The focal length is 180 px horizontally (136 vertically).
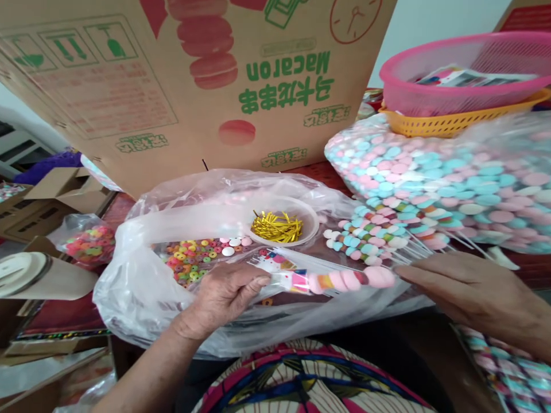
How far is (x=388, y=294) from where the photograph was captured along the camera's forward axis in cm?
33.6

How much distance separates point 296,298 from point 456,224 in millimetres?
336

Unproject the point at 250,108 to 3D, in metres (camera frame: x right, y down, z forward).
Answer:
(-0.062, -0.301, 0.423)

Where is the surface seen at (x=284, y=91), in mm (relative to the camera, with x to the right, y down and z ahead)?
(16, -344, 425)

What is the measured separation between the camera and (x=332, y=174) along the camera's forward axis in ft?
2.115

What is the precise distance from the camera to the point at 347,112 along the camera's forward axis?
1.787ft

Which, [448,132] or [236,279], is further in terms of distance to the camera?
[448,132]

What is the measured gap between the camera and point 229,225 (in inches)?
16.84

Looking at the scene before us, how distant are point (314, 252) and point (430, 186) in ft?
0.909

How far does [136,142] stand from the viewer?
37.6cm

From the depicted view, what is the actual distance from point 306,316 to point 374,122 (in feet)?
2.135

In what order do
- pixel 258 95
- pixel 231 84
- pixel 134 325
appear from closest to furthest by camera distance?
pixel 134 325
pixel 231 84
pixel 258 95

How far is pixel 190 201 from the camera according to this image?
399mm

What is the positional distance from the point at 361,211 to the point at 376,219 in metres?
0.037

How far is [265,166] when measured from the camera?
1.934 ft

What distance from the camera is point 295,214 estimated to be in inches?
18.35

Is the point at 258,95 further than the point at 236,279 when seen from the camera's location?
Yes

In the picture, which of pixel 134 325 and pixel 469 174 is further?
pixel 469 174

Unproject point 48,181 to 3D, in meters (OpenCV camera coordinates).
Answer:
(-1.605, -0.233, 1.079)

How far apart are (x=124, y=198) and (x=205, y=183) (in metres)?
0.364

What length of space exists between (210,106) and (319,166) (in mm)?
421

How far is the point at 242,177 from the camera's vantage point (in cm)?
43.0

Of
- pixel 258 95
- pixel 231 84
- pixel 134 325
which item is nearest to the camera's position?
pixel 134 325
